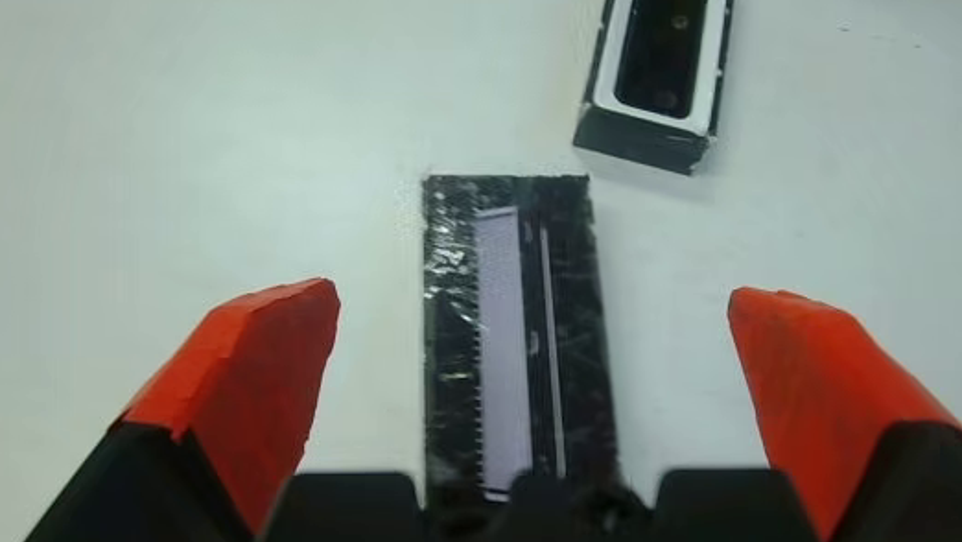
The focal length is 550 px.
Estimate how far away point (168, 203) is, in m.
0.20
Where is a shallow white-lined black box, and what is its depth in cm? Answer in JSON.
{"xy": [655, 83], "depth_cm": 21.3}
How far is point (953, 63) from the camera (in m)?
0.27
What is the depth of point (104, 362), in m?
0.18
